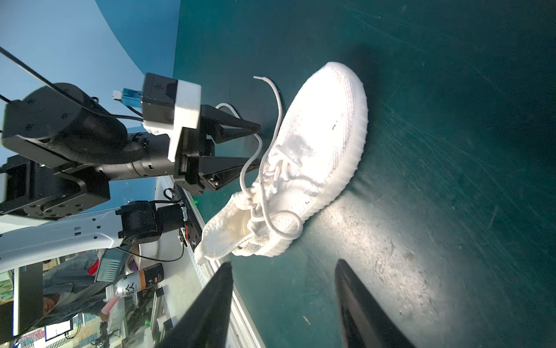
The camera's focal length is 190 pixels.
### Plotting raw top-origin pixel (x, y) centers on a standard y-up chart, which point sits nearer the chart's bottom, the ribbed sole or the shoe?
The shoe

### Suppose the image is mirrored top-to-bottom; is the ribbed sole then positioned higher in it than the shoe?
Yes

